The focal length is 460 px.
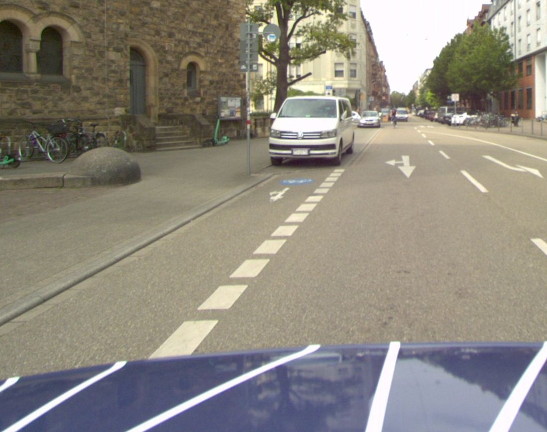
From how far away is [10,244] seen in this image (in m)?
6.91

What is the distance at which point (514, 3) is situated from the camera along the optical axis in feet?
155

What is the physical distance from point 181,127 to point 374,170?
8591 millimetres

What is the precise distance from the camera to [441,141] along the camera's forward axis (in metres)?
21.5

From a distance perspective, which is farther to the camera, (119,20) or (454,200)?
(119,20)

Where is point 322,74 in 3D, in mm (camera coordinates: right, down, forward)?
(5907, -16986, 54335)

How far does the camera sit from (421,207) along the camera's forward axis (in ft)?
24.6

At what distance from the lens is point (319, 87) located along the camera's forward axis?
54.8 m

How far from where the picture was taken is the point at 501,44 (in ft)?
144

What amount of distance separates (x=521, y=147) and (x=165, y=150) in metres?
14.0

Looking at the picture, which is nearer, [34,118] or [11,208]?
[11,208]

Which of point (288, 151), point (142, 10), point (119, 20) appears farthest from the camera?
point (142, 10)

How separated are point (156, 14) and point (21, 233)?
12910 millimetres

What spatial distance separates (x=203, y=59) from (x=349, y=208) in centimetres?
1410

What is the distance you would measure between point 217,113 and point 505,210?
622 inches

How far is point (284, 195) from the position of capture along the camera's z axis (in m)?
9.32

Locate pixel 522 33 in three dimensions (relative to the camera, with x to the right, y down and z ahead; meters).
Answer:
(28.43, -20.33, 45.03)

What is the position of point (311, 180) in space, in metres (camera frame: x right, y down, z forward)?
(0.96, -0.82, 10.99)

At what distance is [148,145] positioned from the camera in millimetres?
15804

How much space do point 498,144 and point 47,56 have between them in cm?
1734

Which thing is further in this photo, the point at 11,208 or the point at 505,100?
the point at 505,100

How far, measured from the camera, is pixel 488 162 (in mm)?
12964

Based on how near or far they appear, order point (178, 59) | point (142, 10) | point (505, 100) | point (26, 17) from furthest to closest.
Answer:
point (505, 100) → point (178, 59) → point (142, 10) → point (26, 17)
